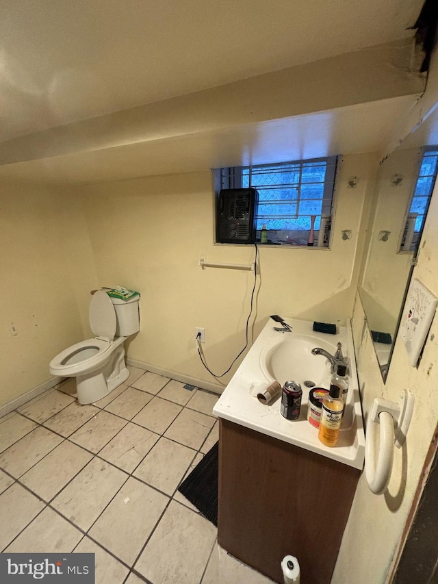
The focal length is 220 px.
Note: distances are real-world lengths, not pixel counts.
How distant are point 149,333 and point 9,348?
3.44 feet

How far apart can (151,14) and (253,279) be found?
123cm

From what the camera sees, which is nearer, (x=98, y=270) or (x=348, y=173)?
(x=348, y=173)

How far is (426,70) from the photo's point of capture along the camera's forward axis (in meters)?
0.56

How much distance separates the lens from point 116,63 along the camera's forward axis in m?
0.68

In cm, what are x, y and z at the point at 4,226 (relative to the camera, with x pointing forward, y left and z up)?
(163, 156, 47)

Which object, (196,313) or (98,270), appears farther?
(98,270)

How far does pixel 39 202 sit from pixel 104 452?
194 cm

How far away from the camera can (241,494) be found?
2.91ft

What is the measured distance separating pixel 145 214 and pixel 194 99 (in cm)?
106

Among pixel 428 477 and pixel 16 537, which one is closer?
pixel 428 477

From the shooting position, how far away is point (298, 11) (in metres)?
0.50

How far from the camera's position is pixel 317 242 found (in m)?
1.36

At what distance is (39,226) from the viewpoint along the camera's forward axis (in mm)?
1835

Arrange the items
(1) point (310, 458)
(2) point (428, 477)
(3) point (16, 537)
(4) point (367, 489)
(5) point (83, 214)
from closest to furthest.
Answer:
(2) point (428, 477)
(4) point (367, 489)
(1) point (310, 458)
(3) point (16, 537)
(5) point (83, 214)

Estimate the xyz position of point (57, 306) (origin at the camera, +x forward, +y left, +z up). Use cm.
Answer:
(205, 148, -13)

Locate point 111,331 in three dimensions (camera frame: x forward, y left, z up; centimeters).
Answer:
(195, 93, -35)

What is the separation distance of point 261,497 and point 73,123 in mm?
1777

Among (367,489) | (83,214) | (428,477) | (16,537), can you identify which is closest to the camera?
(428,477)

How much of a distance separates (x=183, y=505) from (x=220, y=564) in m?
0.29

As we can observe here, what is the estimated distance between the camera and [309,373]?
1.16 meters

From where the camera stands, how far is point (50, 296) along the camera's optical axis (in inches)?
77.9

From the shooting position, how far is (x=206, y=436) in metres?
1.58
